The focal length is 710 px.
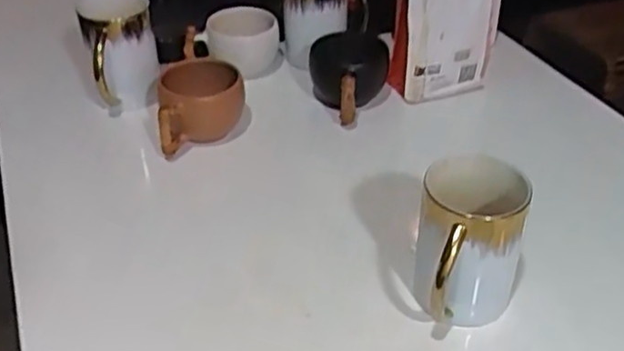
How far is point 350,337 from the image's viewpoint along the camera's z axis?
1.692ft

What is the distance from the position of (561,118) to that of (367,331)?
0.35 m

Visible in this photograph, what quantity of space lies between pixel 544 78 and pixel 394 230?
31.4 cm

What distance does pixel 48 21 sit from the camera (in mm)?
948

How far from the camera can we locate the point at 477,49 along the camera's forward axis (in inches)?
29.69

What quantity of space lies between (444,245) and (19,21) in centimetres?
73.6

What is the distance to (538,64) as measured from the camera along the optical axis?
0.81 meters

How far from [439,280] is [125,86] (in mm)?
406

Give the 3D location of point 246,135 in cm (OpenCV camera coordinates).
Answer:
(-7.0, -4.2, 75.3)

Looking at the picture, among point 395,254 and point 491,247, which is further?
point 395,254

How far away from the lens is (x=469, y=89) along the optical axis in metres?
0.79

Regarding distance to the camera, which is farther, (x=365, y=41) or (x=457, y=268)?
(x=365, y=41)

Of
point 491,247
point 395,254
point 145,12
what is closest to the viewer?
point 491,247

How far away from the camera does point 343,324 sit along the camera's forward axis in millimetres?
533

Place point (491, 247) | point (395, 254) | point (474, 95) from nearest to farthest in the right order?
point (491, 247), point (395, 254), point (474, 95)

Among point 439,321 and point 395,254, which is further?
point 395,254

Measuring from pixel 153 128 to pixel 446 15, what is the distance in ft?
1.03

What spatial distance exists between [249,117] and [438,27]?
0.698 feet

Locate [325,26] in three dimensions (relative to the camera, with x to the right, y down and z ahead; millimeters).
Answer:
(14, -158, 756)

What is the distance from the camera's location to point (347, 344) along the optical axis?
51.0 centimetres

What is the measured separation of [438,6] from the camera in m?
0.70

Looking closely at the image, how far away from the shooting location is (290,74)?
80.6 cm

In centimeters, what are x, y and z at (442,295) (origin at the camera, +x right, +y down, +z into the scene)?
(8.6, 8.0, 47.1)
